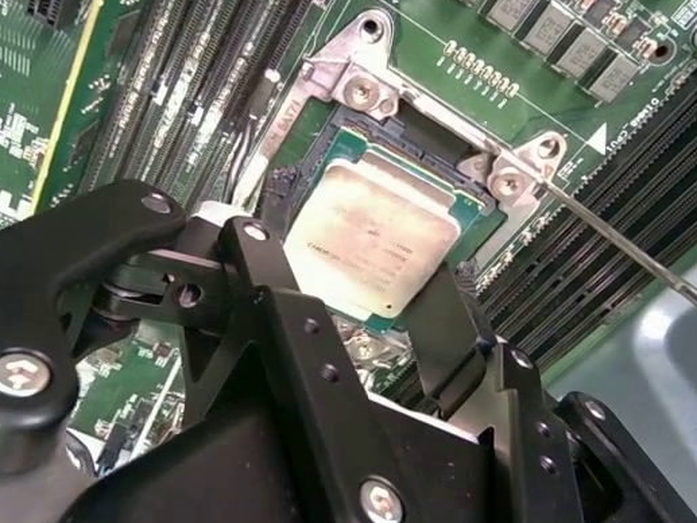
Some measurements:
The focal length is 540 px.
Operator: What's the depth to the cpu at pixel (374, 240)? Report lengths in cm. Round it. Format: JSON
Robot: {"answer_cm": 15}
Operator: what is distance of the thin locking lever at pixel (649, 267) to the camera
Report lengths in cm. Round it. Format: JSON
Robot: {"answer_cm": 11}
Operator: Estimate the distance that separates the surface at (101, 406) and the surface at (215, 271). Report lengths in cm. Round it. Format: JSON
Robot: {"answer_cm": 13}
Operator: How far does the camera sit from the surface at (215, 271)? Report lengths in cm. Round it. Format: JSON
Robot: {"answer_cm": 11}
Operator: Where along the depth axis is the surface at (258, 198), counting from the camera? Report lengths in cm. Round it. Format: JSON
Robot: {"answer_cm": 15}
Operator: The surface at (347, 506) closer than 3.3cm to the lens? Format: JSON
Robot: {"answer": false}
